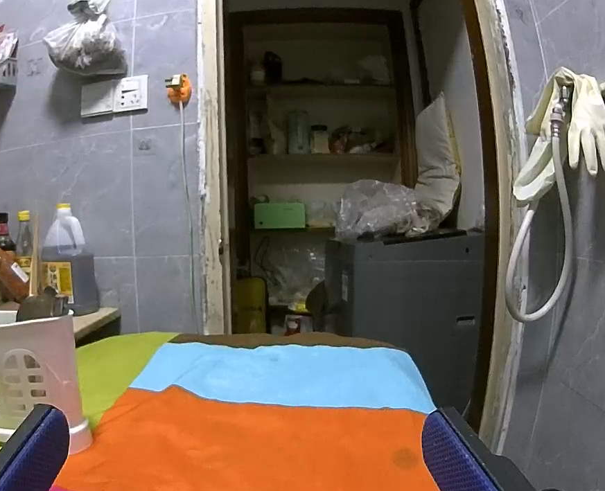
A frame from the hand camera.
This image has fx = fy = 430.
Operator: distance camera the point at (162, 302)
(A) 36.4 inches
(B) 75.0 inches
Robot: A
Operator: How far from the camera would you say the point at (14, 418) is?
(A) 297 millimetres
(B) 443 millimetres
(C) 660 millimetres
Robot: A
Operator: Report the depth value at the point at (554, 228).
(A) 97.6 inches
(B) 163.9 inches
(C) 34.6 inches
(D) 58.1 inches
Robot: C
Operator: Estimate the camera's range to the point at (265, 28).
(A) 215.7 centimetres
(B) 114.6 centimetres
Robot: A
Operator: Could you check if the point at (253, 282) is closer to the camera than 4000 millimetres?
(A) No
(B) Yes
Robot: B
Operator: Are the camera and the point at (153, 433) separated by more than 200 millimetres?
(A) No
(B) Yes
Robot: B
